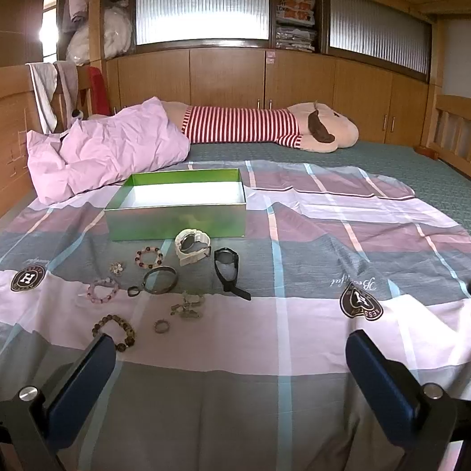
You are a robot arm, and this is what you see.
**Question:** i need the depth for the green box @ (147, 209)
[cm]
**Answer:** The depth is 48.8cm.

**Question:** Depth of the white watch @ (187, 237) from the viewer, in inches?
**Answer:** About 19.3in.

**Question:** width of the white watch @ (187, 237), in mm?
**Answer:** About 66mm across.

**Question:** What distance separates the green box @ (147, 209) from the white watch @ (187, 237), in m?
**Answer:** 0.092m

